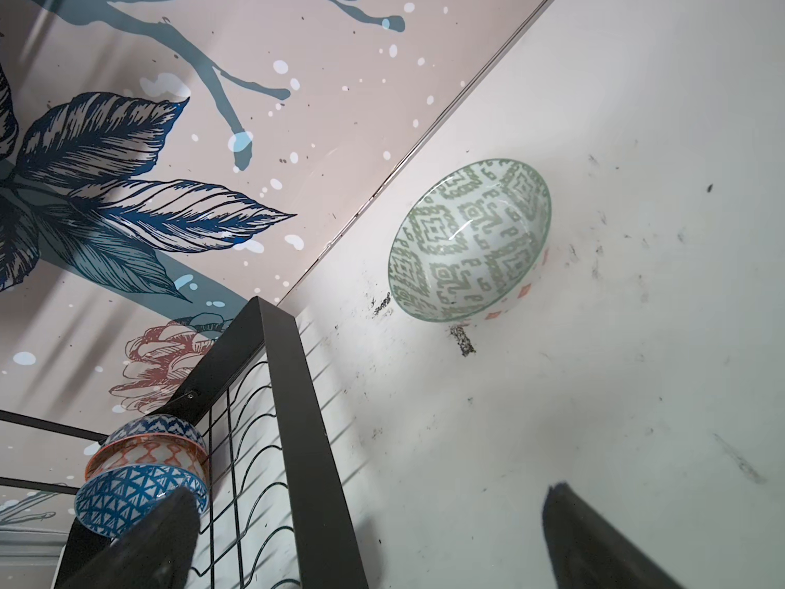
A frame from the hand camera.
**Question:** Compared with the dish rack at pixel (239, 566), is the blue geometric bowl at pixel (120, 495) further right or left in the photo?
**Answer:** Left.

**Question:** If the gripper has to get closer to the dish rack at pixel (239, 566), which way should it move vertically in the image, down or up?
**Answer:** Down.

